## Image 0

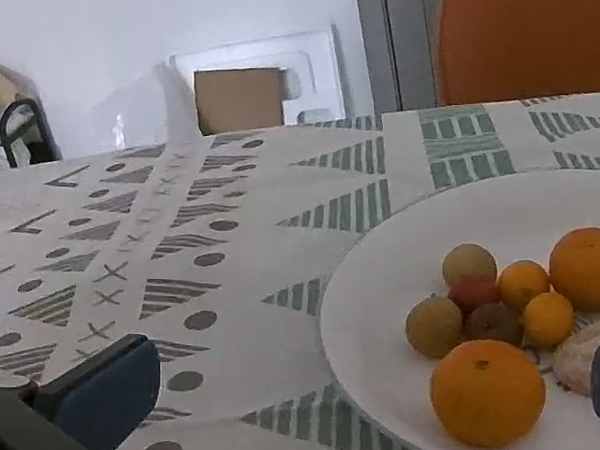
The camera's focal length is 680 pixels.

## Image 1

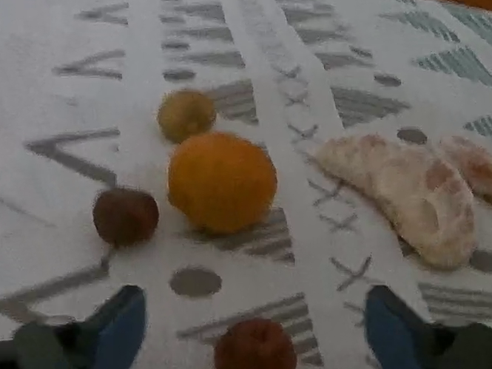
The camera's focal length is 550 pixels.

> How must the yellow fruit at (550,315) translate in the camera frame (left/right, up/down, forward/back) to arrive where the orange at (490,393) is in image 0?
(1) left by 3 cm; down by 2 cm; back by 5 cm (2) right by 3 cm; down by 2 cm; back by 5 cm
(1) left by 3 cm; down by 2 cm; back by 5 cm
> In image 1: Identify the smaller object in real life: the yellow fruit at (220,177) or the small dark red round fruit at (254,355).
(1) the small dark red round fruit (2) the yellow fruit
(1) the small dark red round fruit
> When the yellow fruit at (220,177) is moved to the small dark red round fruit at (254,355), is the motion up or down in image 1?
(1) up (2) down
(2) down
